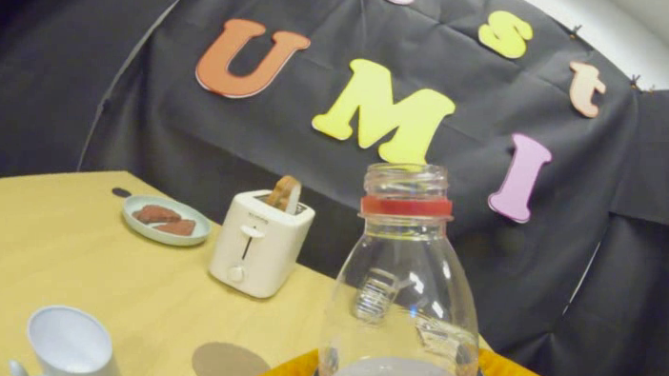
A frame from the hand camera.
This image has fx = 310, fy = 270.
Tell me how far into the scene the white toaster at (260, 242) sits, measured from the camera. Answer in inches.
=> 18.0 in
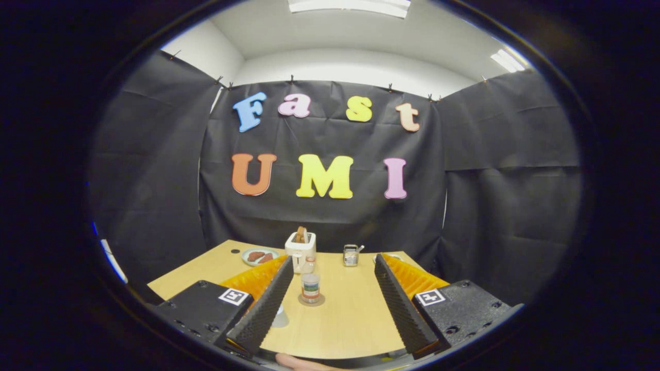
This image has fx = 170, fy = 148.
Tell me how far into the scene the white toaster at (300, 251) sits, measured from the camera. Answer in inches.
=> 25.1 in
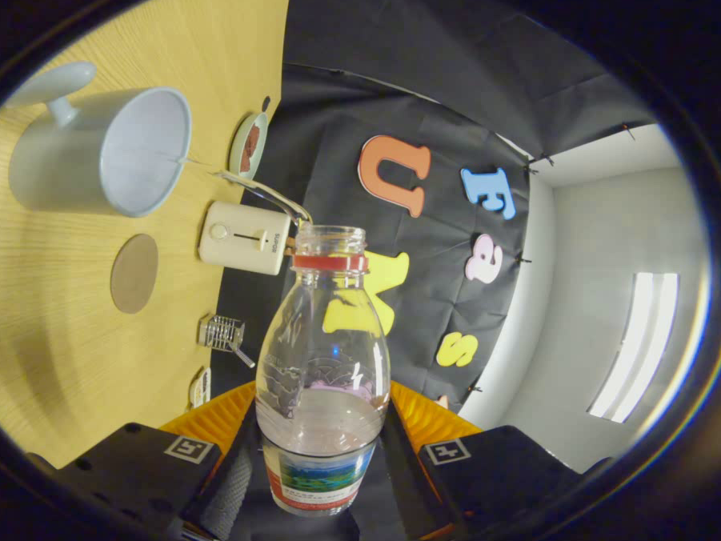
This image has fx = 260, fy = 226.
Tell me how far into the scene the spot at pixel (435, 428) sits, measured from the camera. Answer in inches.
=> 3.2 in
